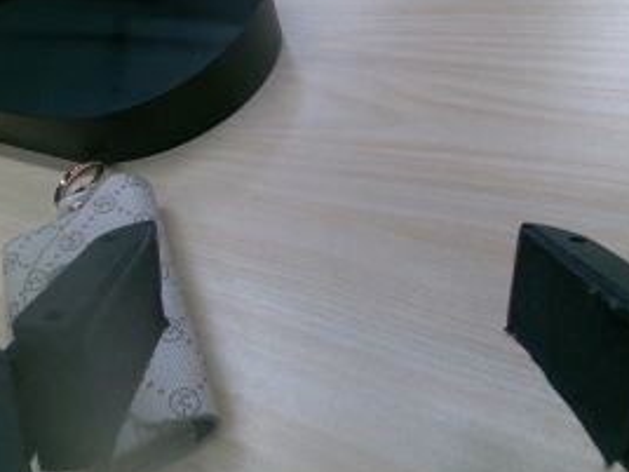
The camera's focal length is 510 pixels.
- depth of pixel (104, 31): 12 in
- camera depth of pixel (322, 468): 6 in
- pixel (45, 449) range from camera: 3 in
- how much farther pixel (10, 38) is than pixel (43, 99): 2 in
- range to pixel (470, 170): 8 in
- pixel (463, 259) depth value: 7 in
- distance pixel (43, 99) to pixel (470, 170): 9 in
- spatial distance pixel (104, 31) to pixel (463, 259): 10 in
